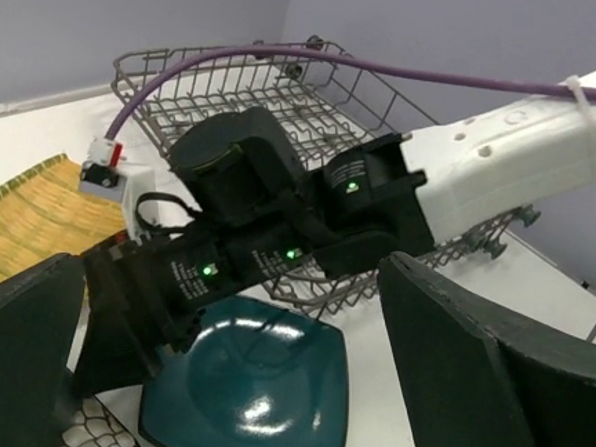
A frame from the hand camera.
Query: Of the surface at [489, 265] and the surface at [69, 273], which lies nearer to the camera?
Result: The surface at [69, 273].
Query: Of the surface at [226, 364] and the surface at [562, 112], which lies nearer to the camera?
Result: The surface at [562, 112].
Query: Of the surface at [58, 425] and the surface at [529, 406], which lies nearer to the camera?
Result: The surface at [529, 406].
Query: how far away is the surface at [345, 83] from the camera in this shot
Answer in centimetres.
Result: 97.7 cm.
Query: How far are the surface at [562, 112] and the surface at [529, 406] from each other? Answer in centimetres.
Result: 30.4 cm.
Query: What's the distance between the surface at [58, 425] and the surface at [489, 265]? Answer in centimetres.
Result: 58.1 cm.
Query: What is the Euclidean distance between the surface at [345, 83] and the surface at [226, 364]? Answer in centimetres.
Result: 63.1 cm.
